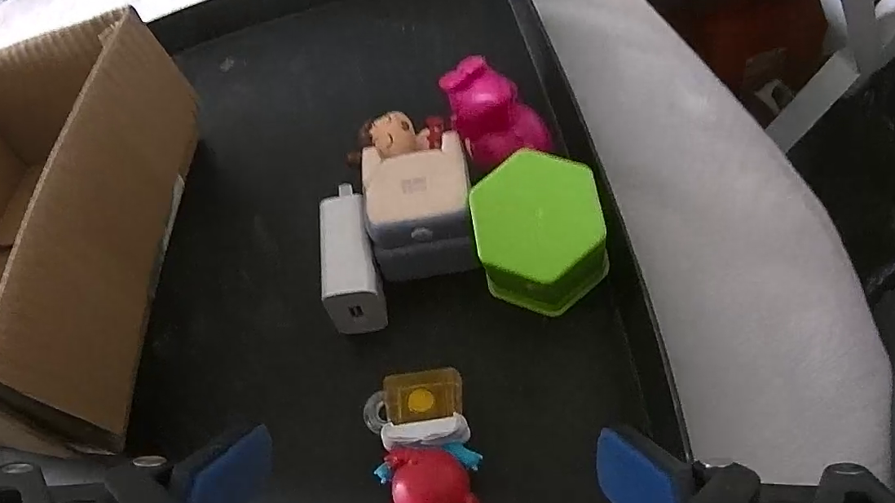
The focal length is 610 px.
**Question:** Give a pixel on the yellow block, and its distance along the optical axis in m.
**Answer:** x=422, y=398, 0.190 metres

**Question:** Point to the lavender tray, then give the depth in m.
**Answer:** I don't see the lavender tray anywhere in the frame.

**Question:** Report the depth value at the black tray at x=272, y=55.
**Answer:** I'd estimate 0.315 metres.

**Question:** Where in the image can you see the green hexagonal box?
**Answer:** x=537, y=227

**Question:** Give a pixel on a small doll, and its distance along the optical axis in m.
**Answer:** x=389, y=137, 0.236 metres

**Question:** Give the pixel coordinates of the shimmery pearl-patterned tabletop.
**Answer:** I can't spot any shimmery pearl-patterned tabletop.

